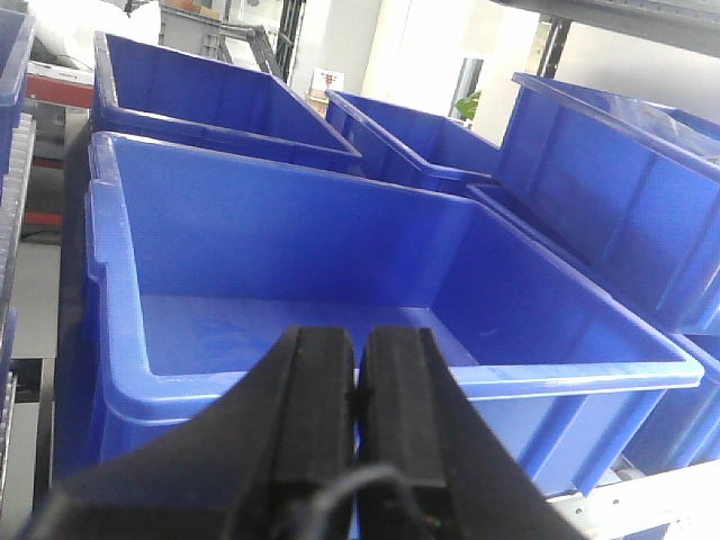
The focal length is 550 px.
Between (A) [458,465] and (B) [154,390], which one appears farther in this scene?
(B) [154,390]

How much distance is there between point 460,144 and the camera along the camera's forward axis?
3.877 ft

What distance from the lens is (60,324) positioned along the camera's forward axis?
45.3 cm

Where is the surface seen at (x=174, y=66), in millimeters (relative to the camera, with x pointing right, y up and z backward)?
(-325, 334, -1043)

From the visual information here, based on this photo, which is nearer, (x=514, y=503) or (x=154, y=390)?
(x=514, y=503)

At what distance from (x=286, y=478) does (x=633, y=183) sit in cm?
69.8

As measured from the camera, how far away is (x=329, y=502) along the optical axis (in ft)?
0.20

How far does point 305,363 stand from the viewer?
0.10 m

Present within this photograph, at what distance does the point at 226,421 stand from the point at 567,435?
0.46 meters

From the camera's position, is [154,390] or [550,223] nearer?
[154,390]

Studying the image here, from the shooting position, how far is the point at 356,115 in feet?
3.37

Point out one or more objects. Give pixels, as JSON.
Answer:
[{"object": "bright white wall", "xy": [417, 56]}]

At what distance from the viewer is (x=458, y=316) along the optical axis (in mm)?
727

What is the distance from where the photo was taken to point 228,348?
54.7 centimetres

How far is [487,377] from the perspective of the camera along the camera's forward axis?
1.203 feet

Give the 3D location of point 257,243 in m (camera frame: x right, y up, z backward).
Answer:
(-0.103, 0.002, -0.624)

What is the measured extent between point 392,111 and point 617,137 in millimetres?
600

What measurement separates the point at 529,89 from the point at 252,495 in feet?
2.88
